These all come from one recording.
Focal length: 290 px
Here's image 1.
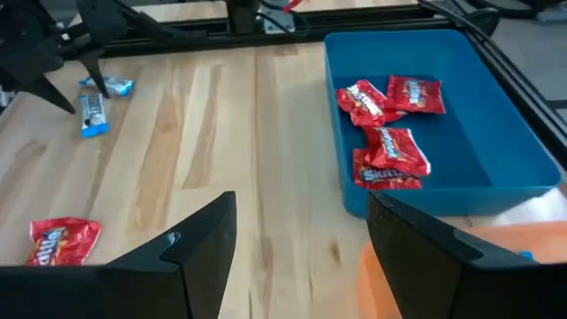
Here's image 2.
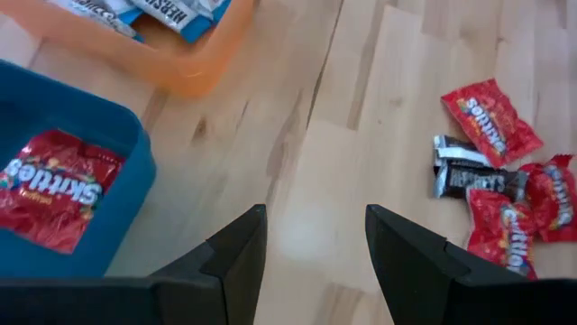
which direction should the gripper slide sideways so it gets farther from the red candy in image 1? right
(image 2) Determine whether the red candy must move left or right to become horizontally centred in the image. left
